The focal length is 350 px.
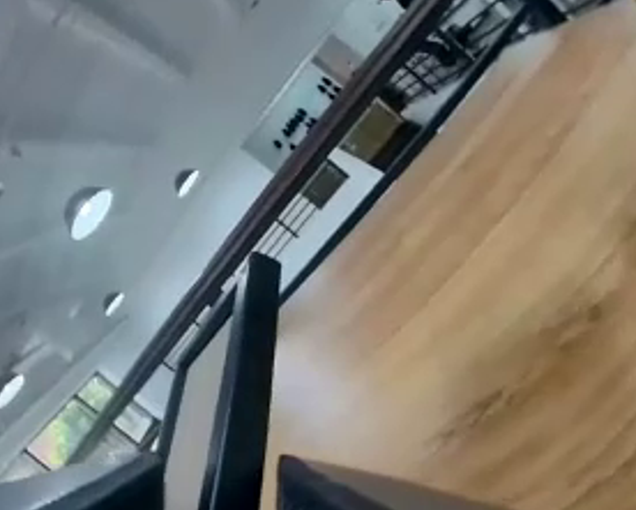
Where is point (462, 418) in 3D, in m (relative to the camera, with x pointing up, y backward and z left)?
(-0.114, -0.240, -0.109)

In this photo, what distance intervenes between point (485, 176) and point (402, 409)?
33.5cm

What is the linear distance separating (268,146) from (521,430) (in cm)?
659.9

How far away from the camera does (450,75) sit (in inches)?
163.85

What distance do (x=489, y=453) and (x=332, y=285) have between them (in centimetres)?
49.9

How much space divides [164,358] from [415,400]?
1018 mm

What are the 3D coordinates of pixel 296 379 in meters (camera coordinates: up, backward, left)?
(-0.186, -0.508, 0.028)

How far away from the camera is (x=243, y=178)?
19.748 ft

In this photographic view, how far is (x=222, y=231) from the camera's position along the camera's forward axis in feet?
19.629

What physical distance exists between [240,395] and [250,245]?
86.7cm

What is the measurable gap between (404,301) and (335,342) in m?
0.125

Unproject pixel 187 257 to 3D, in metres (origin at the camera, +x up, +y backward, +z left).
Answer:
(-0.017, -5.939, 2.309)

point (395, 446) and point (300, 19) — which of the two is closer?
point (395, 446)

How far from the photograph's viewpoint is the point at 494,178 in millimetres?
453

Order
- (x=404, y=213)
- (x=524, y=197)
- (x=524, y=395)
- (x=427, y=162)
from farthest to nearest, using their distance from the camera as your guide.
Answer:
(x=427, y=162), (x=404, y=213), (x=524, y=197), (x=524, y=395)

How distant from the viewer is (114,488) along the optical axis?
0.068 meters

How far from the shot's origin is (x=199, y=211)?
5.933 metres

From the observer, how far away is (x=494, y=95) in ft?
2.135

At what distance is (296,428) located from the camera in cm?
40.1

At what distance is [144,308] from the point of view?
586.2cm

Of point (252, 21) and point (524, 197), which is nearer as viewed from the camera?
point (524, 197)

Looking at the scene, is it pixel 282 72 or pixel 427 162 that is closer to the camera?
pixel 427 162

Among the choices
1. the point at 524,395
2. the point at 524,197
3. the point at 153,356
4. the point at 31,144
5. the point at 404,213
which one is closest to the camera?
the point at 524,395
